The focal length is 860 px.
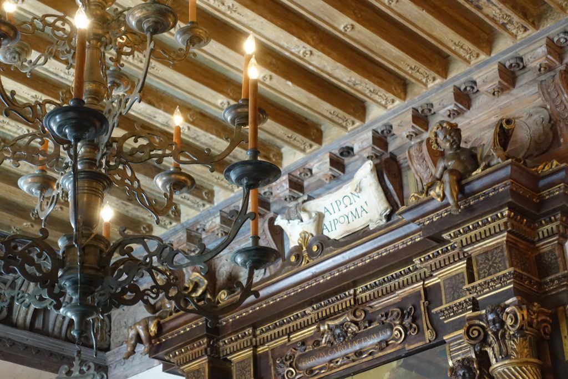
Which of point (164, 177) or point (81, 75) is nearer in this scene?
point (81, 75)

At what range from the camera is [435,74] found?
5.14m

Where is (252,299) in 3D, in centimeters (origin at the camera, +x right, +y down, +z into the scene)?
(-21, 74, 580)

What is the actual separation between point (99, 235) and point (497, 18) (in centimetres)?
263

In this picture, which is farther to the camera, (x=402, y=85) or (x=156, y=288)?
(x=402, y=85)

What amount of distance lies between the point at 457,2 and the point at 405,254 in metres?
1.48

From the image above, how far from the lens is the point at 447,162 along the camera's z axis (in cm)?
471

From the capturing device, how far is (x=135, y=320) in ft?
23.4

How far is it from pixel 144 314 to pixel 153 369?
52cm

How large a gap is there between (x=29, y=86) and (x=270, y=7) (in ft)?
5.28

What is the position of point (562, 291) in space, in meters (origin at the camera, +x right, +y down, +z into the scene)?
(1.43, 0.52, 4.41)

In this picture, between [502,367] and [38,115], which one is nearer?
[38,115]

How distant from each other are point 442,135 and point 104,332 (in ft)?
12.2

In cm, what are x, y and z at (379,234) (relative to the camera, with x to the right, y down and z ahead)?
(57, 27, 511)

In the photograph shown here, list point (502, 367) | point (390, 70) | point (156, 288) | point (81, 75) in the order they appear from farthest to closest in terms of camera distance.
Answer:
1. point (390, 70)
2. point (502, 367)
3. point (156, 288)
4. point (81, 75)

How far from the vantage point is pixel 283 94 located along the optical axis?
5332 mm

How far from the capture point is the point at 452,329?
464cm

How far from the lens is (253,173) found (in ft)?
10.0

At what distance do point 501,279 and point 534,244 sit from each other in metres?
0.34

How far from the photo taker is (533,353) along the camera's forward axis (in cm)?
425

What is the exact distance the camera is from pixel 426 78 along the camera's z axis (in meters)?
5.18

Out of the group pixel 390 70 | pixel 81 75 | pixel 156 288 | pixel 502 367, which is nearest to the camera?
pixel 81 75

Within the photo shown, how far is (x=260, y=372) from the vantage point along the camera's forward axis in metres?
5.75
